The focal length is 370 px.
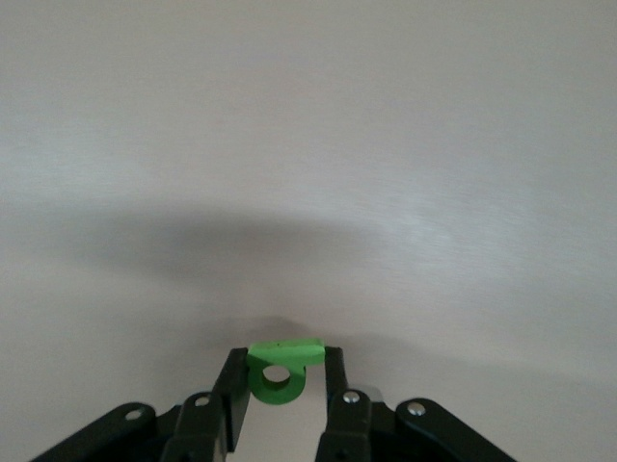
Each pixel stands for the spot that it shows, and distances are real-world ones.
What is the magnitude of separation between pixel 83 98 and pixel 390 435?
8.60 inches

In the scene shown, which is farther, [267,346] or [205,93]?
[205,93]

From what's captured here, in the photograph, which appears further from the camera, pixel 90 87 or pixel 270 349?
pixel 90 87

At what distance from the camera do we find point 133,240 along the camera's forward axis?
0.200 meters

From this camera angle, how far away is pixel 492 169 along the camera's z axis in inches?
7.66

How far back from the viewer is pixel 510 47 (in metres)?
0.194

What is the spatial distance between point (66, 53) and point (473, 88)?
0.220 meters

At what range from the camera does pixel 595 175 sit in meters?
0.193

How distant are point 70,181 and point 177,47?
0.093 metres

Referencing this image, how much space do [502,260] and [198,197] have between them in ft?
0.539

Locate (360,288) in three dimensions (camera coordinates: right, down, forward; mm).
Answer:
(26, 29, 196)

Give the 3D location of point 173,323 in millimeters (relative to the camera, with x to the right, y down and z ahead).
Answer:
(-74, 49, 199)

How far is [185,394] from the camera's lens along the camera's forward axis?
7.84 inches

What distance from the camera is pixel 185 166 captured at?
0.199 metres

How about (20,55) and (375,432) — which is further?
(20,55)

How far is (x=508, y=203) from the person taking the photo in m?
0.194

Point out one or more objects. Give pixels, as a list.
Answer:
- green letter (280, 380)

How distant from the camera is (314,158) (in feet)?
0.647
